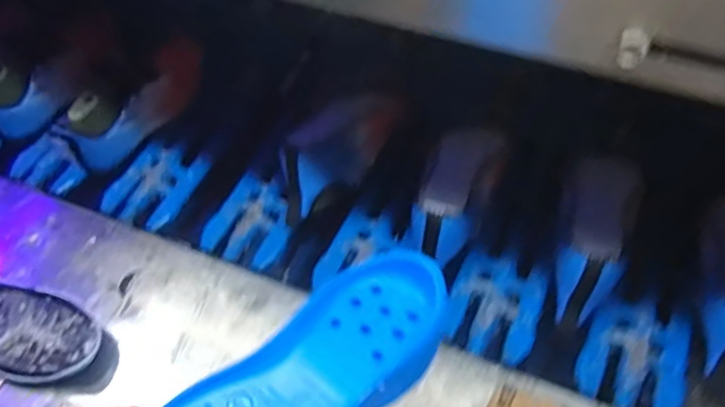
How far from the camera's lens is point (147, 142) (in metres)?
0.835

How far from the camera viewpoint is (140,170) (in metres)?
0.808

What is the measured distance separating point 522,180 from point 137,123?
480 millimetres

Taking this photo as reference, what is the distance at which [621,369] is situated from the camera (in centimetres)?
63.4

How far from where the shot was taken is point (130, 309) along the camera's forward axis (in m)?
0.641

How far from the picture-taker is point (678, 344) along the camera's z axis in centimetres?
65.2

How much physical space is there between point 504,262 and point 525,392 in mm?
174

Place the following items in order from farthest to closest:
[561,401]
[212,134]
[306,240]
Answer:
[212,134] → [306,240] → [561,401]

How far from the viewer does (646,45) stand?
34.7 centimetres

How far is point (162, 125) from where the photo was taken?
85.0cm

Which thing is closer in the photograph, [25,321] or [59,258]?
[25,321]

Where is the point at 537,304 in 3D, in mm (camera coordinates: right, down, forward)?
(182, 108, 679)

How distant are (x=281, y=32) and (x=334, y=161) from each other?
8.94 inches

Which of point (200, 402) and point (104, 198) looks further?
point (104, 198)

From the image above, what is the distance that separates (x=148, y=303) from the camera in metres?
0.645

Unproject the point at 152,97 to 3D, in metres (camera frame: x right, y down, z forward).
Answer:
(-0.269, -0.133, 0.819)

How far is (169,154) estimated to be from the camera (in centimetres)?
82.4

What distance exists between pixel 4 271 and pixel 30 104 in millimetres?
266

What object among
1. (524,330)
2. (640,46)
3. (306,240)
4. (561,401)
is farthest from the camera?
(306,240)

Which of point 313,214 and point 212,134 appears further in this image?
point 212,134

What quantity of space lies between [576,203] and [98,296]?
0.503m

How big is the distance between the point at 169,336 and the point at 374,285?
0.984ft

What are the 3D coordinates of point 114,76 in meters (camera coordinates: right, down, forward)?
(-0.335, -0.168, 0.865)
